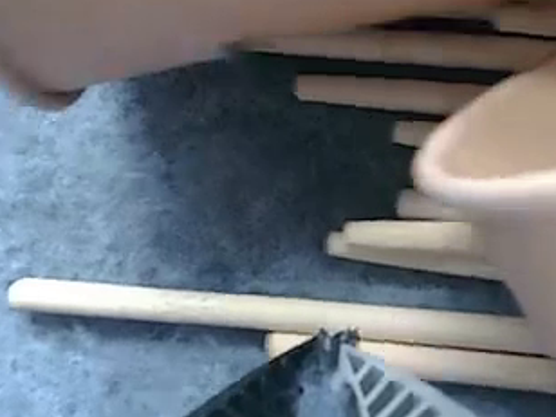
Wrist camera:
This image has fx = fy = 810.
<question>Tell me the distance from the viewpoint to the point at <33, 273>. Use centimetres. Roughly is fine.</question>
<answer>Approx. 14 cm.</answer>
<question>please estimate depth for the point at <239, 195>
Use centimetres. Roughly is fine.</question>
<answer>Approx. 14 cm.</answer>
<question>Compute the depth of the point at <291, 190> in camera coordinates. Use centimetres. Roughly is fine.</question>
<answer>Approx. 14 cm.</answer>
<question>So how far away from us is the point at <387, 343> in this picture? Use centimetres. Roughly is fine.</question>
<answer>Approx. 13 cm.</answer>
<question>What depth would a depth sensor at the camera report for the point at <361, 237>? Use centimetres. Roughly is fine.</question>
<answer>Approx. 13 cm.</answer>
